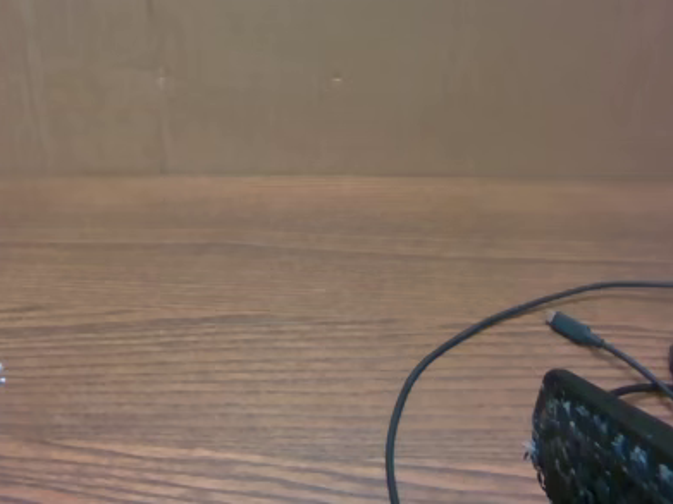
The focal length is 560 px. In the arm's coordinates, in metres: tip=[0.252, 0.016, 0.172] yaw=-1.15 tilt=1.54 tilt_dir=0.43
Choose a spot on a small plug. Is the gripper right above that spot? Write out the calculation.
Small plug: at (567, 325)
Going straight down, the gripper lands: below the picture
Error right in the picture ≈ 0.200 m
Error up in the picture ≈ 0.234 m
Picture right, in the arm's axes = (cos(yaw), sin(yaw)) = (cos(-1.15), sin(-1.15)) = (0.408, -0.913)
Picture up, in the arm's axes = (-sin(yaw), cos(yaw)) = (0.913, 0.408)
Move = error right × picture right + error up × picture up = 0.200 × (0.408, -0.913) + 0.234 × (0.913, 0.408) = (0.295, -0.087) m
Target = tip + move = (0.252, 0.016) + (0.295, -0.087) = (0.547, -0.071) m
Distance to move = √(0.295² + (-0.087)²) = 0.308 m
Lined up (within 0.02 m)? 0.308 ≥ 0.02, so no
